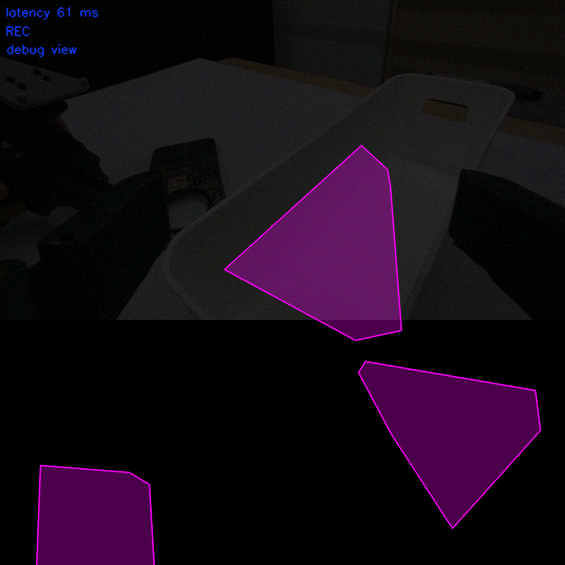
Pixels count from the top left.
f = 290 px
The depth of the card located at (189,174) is 32 centimetres.
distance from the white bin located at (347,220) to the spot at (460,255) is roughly 9 centimetres
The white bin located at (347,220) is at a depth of 26 centimetres.
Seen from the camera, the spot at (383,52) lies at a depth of 144 centimetres.
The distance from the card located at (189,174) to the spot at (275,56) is 166 centimetres.
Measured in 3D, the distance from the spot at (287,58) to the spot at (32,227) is 169 centimetres.
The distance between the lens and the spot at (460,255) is 22 centimetres.
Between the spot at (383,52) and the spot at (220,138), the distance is 130 centimetres.
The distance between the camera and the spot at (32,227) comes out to 28 centimetres.
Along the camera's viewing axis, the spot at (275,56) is 184 centimetres out.
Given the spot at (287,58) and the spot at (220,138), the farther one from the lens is the spot at (287,58).
